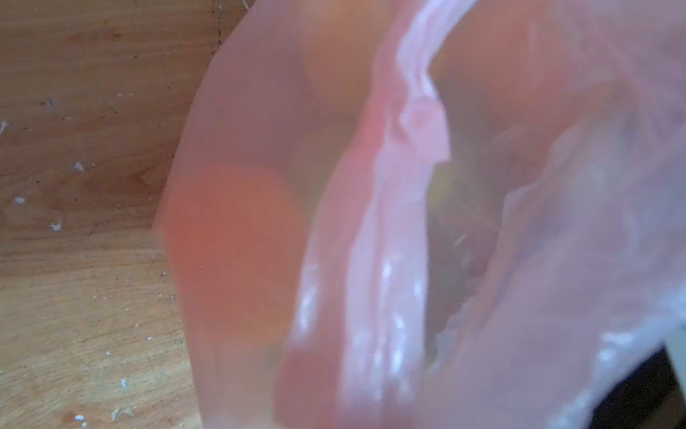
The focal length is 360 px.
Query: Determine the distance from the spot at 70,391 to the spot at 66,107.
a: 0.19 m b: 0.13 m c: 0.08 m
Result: b
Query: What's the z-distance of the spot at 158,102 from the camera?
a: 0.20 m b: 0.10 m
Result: a
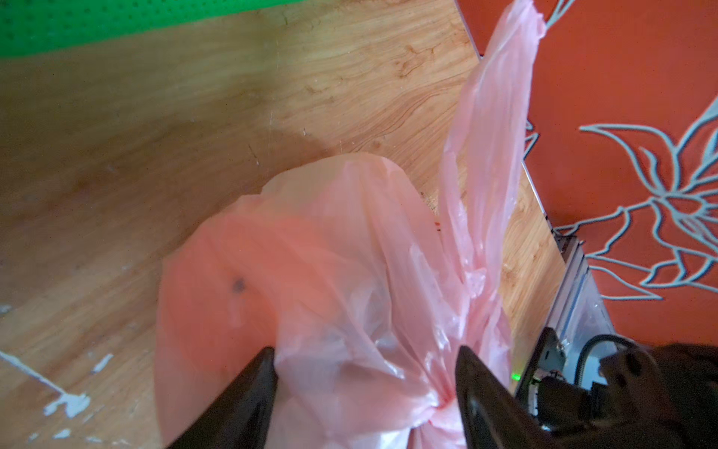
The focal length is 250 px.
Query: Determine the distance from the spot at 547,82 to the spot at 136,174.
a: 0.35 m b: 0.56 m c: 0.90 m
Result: b
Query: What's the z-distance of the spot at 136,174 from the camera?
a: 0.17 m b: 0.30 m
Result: a
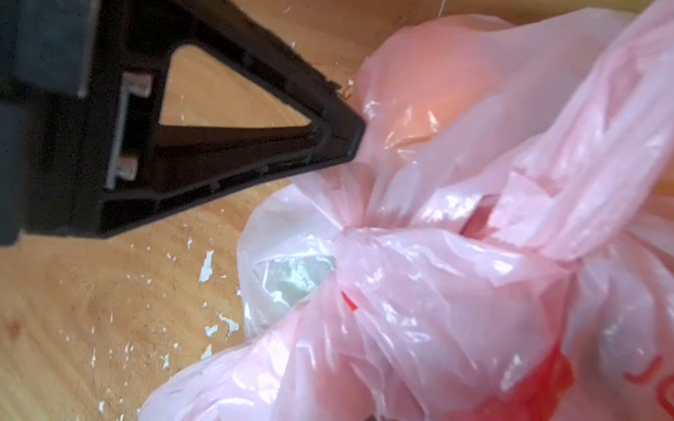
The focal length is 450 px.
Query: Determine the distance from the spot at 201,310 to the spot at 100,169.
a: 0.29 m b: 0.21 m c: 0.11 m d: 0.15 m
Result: b
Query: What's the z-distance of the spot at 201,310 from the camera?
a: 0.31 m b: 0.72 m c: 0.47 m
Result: a
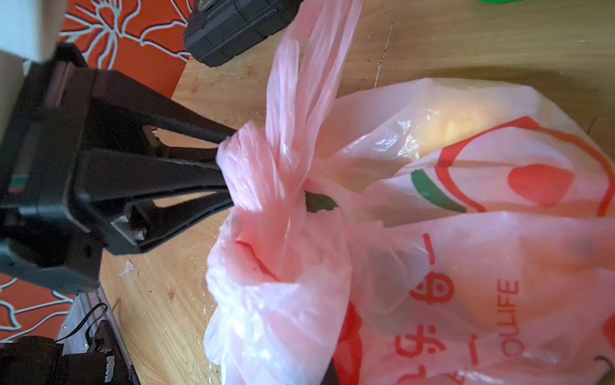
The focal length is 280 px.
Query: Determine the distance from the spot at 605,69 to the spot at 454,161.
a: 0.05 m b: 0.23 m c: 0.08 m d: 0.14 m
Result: d
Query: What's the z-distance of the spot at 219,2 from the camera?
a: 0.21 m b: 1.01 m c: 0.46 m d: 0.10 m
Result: c
